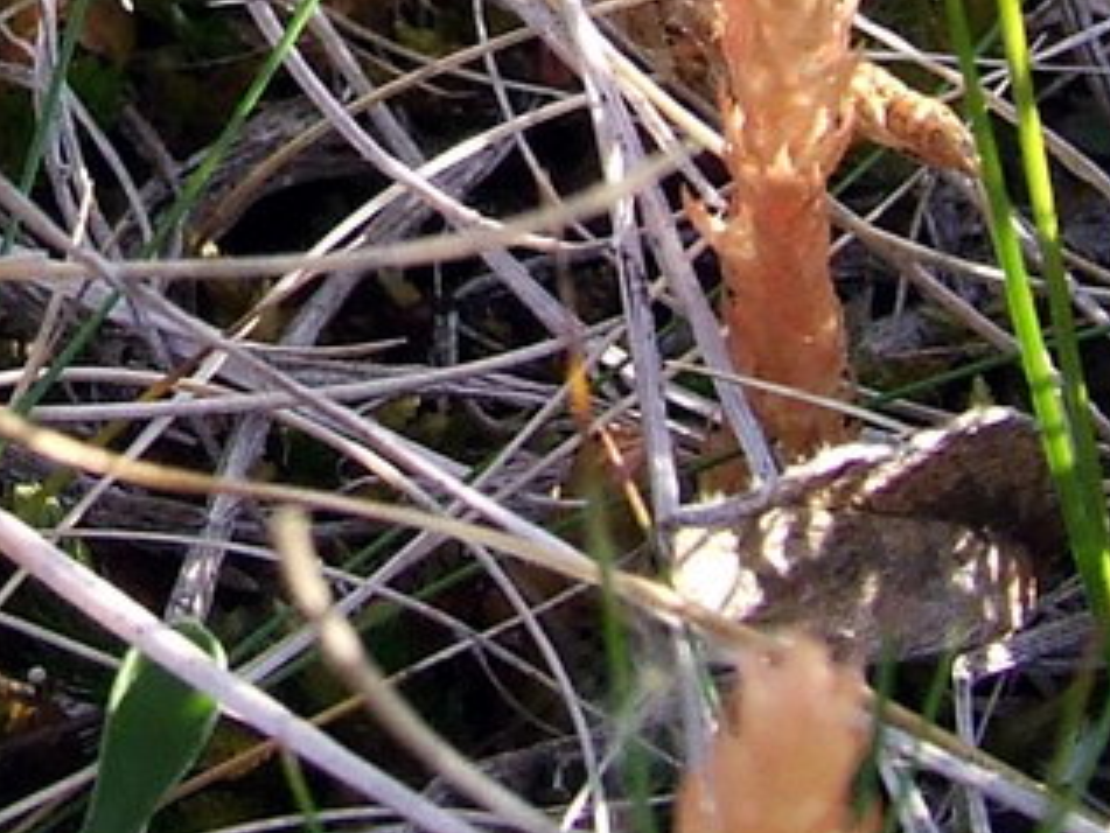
Measure the width of the brown dried leaf near (887, 540) from the image. Give it in m. 0.009
Tell me the distance from the viewpoint to the brown dried leaf near (887, 540). Give it in m. 0.212
